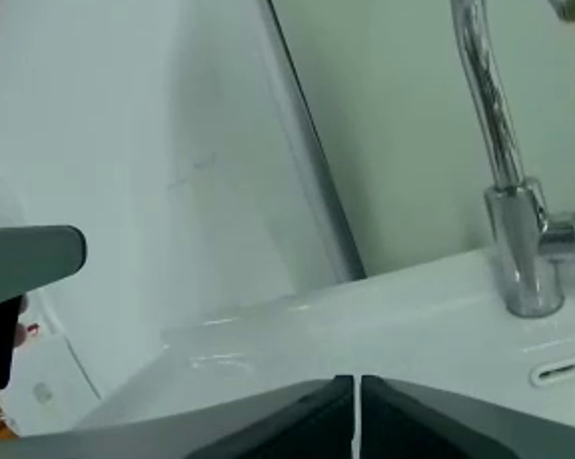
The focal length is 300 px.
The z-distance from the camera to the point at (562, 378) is 0.140 m.
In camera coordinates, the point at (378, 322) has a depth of 0.284 m.
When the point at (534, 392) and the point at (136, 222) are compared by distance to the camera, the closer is the point at (534, 392).
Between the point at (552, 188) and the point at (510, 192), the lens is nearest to the point at (510, 192).
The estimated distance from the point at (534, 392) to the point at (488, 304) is 0.091 m.
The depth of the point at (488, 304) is 0.226 m.
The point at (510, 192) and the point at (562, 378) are 0.139 m apart.
